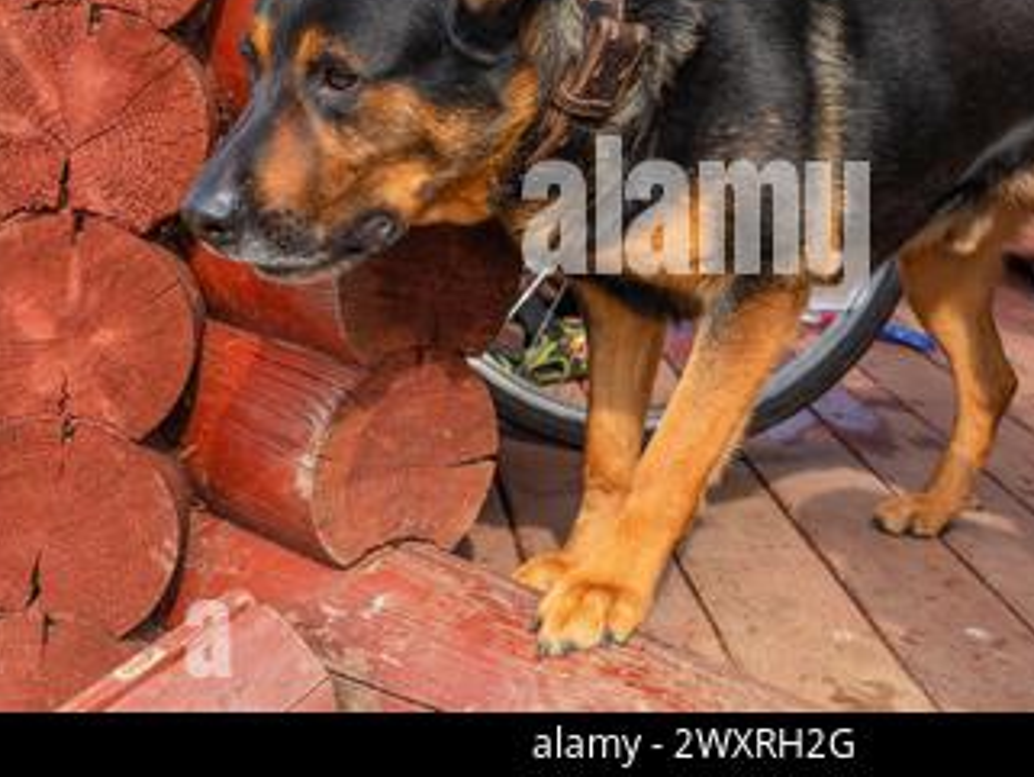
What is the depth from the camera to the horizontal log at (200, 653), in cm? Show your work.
Edge pixels: (61, 706), (335, 704)
Physical size parallel to the image plane ≈ 34.4 cm
Size in the image = √((335 − 61)² + (706 − 704)²) = 274 px
Focal length ≈ 1420 px
Distance from the camera = focal length × physical size / size in the image = 1420 × 34.4 / 274 = 178.3 cm
